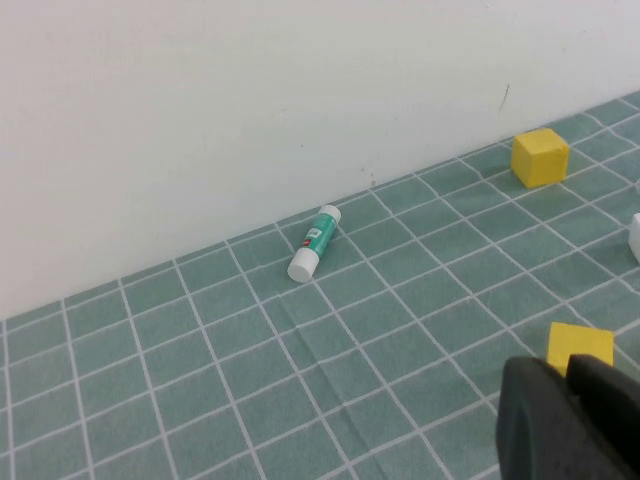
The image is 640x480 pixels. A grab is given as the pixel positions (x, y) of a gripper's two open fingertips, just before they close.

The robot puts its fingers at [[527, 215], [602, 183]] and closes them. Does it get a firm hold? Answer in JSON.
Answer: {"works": false, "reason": "misses"}

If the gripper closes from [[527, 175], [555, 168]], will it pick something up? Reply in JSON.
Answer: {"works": false, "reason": "too_narrow"}

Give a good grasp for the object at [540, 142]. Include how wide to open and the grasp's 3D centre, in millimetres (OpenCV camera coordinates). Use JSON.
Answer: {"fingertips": [[503, 178], [574, 162]], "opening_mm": 67, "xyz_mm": [197, -70, 558]}

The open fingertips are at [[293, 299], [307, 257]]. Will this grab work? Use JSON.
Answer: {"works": false, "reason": "finger_hits_object"}

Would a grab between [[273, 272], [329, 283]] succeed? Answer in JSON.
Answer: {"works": true}

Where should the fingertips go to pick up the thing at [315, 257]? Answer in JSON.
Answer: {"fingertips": [[286, 257], [338, 260]]}

